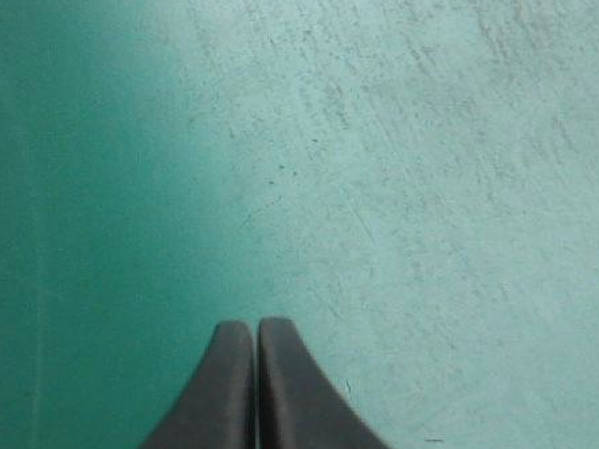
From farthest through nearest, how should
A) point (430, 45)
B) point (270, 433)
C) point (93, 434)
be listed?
point (430, 45), point (93, 434), point (270, 433)

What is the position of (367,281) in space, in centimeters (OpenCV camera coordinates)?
(4.1, 3.5, 41.2)

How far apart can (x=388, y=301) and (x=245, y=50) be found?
0.22 m

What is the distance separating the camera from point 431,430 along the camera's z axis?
0.38 meters

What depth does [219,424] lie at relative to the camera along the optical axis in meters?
0.08

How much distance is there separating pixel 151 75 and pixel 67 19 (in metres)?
0.10

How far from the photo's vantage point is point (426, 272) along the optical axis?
0.41 meters

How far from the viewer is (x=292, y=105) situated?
46.7 centimetres

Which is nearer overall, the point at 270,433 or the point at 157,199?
the point at 270,433

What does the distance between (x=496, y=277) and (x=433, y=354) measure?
0.196 ft

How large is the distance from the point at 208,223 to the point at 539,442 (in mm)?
228

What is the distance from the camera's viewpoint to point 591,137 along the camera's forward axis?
43.4cm

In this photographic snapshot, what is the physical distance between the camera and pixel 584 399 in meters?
0.37

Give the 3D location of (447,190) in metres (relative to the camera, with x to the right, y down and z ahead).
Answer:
(0.093, -0.022, 0.430)

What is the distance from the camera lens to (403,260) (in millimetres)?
414

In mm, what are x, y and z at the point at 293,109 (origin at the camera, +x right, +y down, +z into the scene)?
(-4, -81, 466)

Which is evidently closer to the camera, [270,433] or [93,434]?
[270,433]

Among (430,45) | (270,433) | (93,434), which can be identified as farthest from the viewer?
(430,45)

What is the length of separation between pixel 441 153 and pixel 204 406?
1.230ft

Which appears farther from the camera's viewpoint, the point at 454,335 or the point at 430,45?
the point at 430,45

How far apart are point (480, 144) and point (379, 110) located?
6.9 cm

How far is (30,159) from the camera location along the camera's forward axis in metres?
0.47

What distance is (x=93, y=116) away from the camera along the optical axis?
1.579ft
